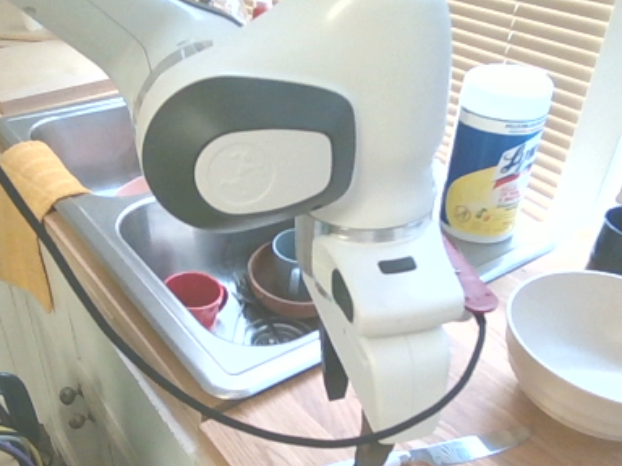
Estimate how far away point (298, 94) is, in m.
0.31
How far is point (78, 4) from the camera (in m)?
0.37
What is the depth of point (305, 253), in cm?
40.8
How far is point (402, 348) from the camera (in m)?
0.36
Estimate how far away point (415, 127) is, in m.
0.34
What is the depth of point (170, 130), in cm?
31.1
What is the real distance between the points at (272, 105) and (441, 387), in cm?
18.8
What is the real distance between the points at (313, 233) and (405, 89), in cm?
10.2
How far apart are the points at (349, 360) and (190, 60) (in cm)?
21.7
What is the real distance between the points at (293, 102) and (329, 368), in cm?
28.3
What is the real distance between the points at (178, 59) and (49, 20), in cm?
9.3
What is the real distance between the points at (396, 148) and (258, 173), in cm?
7.9
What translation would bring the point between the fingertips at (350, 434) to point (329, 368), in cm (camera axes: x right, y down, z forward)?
-1.6, -5.3, 1.0
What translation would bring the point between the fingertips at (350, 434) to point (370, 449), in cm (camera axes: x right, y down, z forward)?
0.2, -0.7, -7.1
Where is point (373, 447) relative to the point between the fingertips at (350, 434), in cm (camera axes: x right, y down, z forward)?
0.4, -0.8, -7.2
